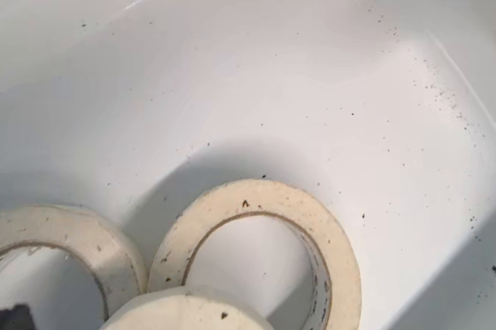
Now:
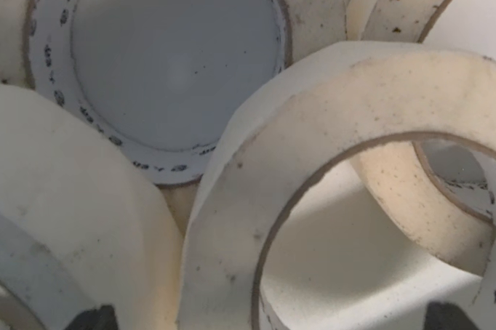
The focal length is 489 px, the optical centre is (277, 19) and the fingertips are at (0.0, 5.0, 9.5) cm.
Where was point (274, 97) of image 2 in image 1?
out of view
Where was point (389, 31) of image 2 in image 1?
[164, 281]
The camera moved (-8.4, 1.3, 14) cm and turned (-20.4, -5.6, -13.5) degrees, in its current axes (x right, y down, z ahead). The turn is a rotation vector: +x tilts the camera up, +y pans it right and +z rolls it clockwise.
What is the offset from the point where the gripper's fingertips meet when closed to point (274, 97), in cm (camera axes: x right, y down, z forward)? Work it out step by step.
In image 1: out of view, so can't triangulate
Depth by eye ~ 12.1 cm
Right of the camera = (x - centre x) * depth / focal length = (274 - 277) * 12.1 / 489 = -0.1 cm
Down from the camera = (y - centre y) * depth / focal length = (97 - 19) * 12.1 / 489 = 1.9 cm
Offset = (right, down, depth) - fingertips = (-0.1, 1.9, 12.1) - (0.0, 5.0, 9.5) = (-0.1, -3.1, 2.6) cm
Is that point where the fingertips would close? no
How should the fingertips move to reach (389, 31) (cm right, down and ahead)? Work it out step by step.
In image 1: (164, 281)
Lens distortion: small
With the camera's turn undone = (164, 281) rotated by (20.4, 5.6, 13.5) degrees = (191, 61)
Parallax in x = 191 - 389 = -198 px
Pixels from centre = 191 - 277 = -86 px
Depth = (focal length * move right - pixels from centre * move ahead) / parallax = (489 * (-8.4) - (-86) * 14) / (-198) = (-4107.6 - (-1204)) / (-198) = -2903.6 / (-198) = 14.7 cm
Right of the camera = (x - centre x) * depth / focal length = (389 - 277) * 14.7 / 489 = 3.4 cm
Down from the camera = (y - centre y) * depth / focal length = (31 - 19) * 14.7 / 489 = 0.4 cm
Offset = (right, down, depth) - fingertips = (3.4, 0.4, 14.7) - (0.0, 5.0, 9.5) = (3.4, -4.6, 5.2) cm
Is that point where the fingertips would close? no
